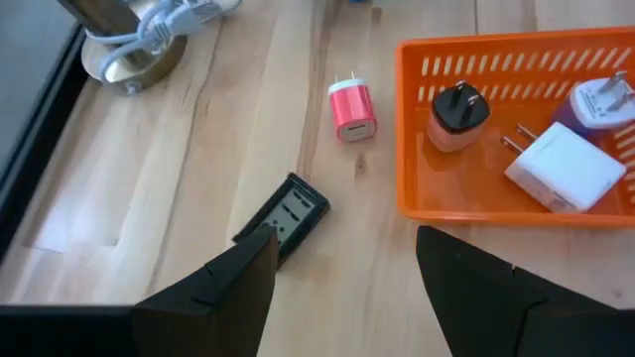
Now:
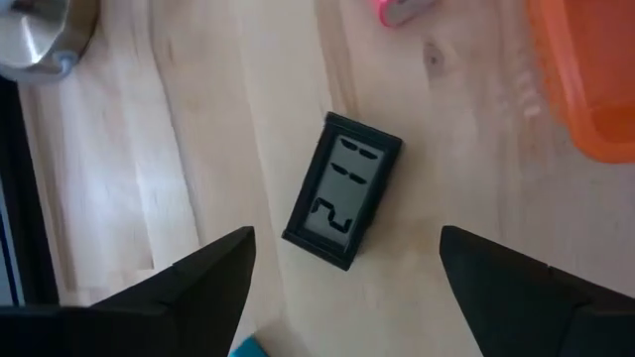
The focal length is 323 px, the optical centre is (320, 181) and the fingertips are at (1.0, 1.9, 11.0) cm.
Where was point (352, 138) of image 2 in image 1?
[300, 192]
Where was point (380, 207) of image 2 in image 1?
[304, 241]
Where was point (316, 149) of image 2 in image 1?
[275, 192]
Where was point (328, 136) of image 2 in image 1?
[286, 186]
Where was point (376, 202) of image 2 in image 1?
[302, 236]
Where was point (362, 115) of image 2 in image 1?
[311, 182]
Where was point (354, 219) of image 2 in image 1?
[283, 242]
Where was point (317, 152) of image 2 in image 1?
[275, 194]
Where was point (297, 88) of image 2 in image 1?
[277, 156]
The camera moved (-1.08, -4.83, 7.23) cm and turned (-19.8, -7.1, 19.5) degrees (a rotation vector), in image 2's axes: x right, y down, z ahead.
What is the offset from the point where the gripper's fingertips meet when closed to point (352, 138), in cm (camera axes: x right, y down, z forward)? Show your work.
Match in image 1: (300, 192)
Lens distortion: small
Without the rotation = (300, 192) rotated by (19.8, 7.1, -19.5) degrees = (325, 79)
Shift in y = 79 - 138 = -59 px
Pixels from centre = 79 - 181 = -102 px
Depth = (focal length × move down - pixels from centre × move ahead) / shift = (323 × (-4.83) - (-102) × 7.23) / (-59) = (-1560.09 - (-737.46)) / (-59) = -822.63 / (-59) = 13.9 cm
Right of the camera = (x - centre x) × depth / focal length = (352 - 320) × 13.9 / 323 = 1.4 cm
Down from the camera = (y - centre y) × depth / focal length = (138 - 181) × 13.9 / 323 = -1.9 cm
Offset = (right, down, depth) - fingertips = (1.4, -1.9, 13.9) - (1.0, 1.9, 11.0) = (0.4, -3.8, 2.9) cm
Between the fingers? no
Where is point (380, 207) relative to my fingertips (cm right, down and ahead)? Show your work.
Match in image 1: (304, 241)
Lens distortion: small
Without the rotation = (304, 241) rotated by (19.8, 7.1, -19.5) degrees = (346, 125)
Shift in y = 125 - 207 = -82 px
Pixels from centre = 125 - 181 = -56 px
Depth = (focal length × move down - pixels from centre × move ahead) / shift = (323 × (-4.83) - (-56) × 7.23) / (-82) = (-1560.09 - (-404.88)) / (-82) = -1155.21 / (-82) = 14.1 cm
Right of the camera = (x - centre x) × depth / focal length = (380 - 320) × 14.1 / 323 = 2.6 cm
Down from the camera = (y - centre y) × depth / focal length = (207 - 181) × 14.1 / 323 = 1.1 cm
Offset = (right, down, depth) - fingertips = (2.6, 1.1, 14.1) - (1.0, 1.9, 11.0) = (1.6, -0.8, 3.1) cm
Between the fingers? no
